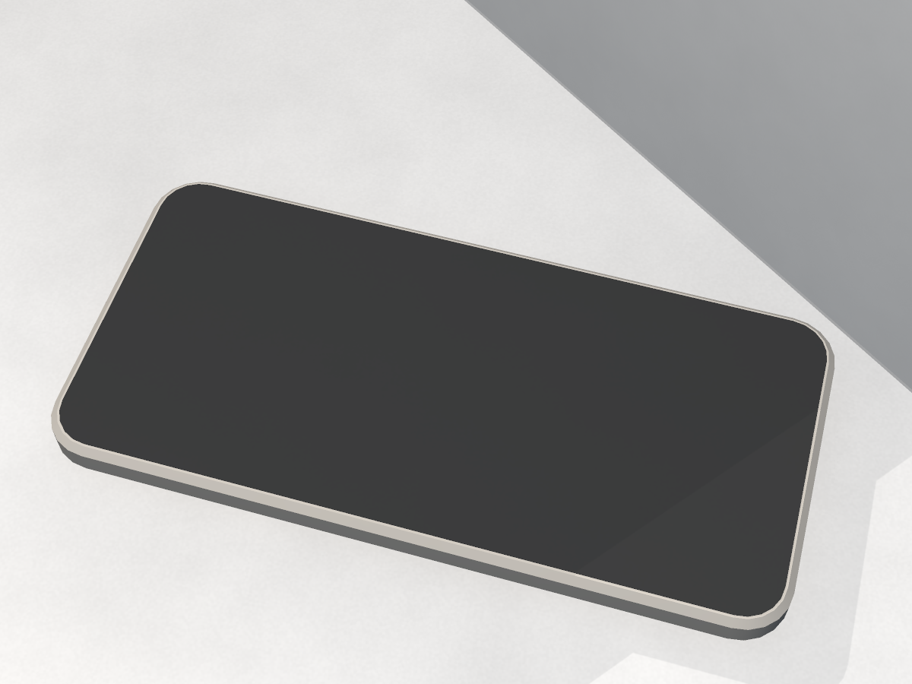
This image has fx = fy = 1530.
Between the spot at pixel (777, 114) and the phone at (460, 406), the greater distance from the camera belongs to the spot at pixel (777, 114).
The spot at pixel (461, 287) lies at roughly 32.9 centimetres from the camera.
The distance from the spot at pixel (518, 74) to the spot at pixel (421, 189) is 4.3 centimetres.
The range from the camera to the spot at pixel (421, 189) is 35.4 centimetres.
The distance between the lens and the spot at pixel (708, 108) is 78.6 centimetres.
